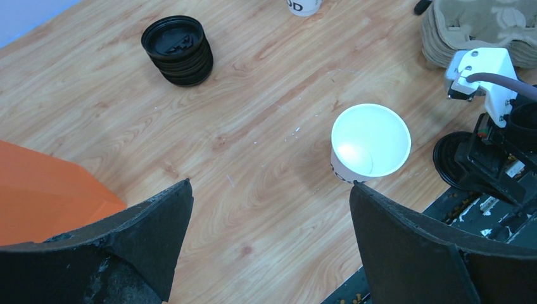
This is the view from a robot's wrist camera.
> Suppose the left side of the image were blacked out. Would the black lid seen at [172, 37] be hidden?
Yes
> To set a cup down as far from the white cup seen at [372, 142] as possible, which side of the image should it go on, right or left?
Left
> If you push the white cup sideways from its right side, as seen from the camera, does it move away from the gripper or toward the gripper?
Toward the gripper
